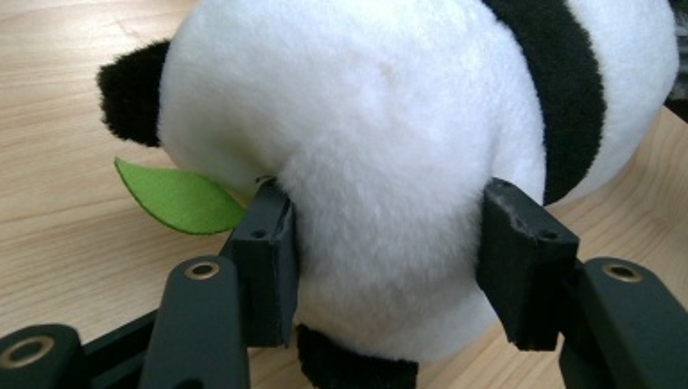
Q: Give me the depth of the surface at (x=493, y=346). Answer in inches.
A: 7.0 inches.
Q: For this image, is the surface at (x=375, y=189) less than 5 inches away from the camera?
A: Yes.
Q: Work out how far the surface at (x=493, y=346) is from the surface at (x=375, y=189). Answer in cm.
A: 13.4 centimeters.
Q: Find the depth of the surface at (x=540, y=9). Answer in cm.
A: 12.2 centimeters.
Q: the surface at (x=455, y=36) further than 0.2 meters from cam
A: No.
